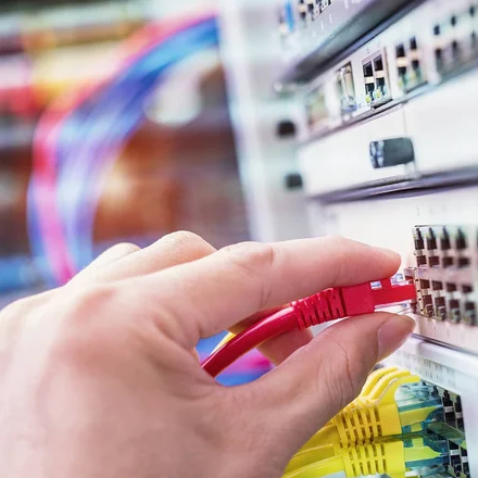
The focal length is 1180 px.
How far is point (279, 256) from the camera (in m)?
0.329
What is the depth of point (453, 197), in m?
0.324
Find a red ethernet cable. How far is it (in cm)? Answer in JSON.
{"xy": [311, 316], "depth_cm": 35.1}
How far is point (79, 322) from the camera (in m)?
0.307
